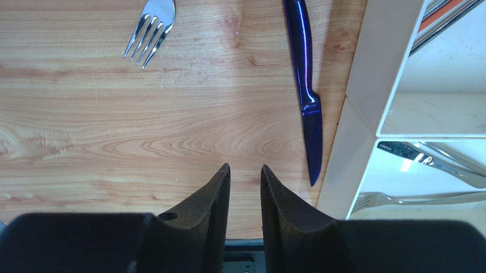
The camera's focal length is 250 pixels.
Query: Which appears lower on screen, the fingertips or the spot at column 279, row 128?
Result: The fingertips
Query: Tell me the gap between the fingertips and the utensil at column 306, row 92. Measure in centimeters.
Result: 11.0 centimeters
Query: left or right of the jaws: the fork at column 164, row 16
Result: Left
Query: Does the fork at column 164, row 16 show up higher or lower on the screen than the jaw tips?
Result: Higher
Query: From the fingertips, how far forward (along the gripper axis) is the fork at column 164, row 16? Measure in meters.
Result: 0.113 meters
